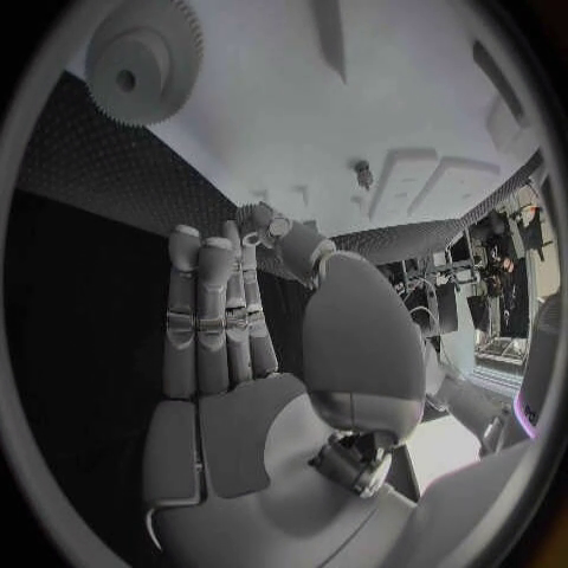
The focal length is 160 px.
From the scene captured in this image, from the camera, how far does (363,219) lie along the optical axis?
0.714 feet

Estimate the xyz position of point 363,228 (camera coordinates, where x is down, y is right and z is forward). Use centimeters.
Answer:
(-7.8, 14.9, 25.2)

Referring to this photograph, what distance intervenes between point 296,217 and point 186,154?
0.144 m

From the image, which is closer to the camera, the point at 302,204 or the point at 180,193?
the point at 180,193

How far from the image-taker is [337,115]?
0.254ft

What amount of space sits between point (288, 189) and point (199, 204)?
98 millimetres

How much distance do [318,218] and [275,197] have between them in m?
0.080

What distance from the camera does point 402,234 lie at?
28.6cm

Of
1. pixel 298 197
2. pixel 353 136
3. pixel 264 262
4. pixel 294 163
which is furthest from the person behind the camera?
pixel 264 262

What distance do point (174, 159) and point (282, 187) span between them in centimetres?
10.0

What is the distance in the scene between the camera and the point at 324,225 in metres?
0.234

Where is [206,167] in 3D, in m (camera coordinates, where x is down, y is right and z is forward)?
(-0.076, -0.059, 0.109)

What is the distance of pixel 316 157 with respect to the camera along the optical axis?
0.114 m

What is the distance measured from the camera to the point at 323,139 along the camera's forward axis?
0.316 feet

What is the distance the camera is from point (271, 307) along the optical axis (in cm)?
115.7

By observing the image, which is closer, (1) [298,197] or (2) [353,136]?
(2) [353,136]

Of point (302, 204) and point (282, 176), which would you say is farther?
point (302, 204)

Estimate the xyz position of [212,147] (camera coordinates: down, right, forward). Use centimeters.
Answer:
(-7.9, -4.8, 9.3)

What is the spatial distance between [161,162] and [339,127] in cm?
13.7

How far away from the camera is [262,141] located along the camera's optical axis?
0.315ft

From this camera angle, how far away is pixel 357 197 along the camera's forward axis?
0.544 ft

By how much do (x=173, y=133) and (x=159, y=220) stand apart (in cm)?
12.3

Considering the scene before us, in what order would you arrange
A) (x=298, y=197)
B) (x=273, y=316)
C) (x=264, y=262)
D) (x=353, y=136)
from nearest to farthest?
(x=353, y=136) → (x=298, y=197) → (x=264, y=262) → (x=273, y=316)
